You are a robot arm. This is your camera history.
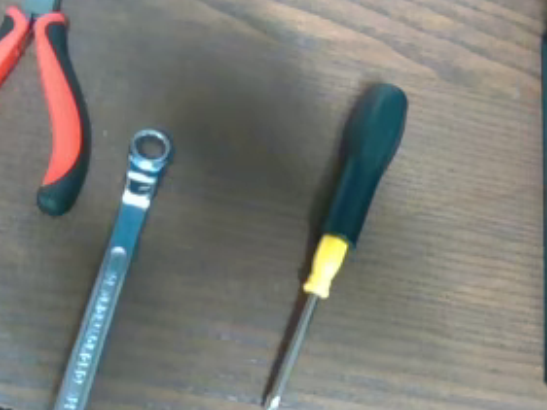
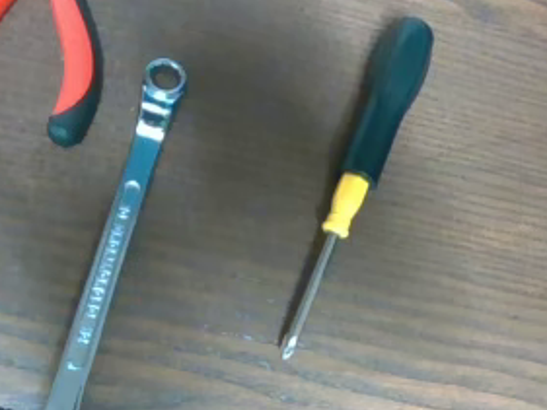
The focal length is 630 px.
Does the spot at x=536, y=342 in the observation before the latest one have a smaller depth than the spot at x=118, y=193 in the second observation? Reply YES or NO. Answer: NO
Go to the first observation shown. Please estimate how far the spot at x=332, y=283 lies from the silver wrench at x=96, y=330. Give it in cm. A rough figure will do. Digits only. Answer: 9
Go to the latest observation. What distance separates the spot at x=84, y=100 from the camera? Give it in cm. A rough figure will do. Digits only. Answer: 23
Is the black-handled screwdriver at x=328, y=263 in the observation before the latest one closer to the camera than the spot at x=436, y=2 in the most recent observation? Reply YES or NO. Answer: YES
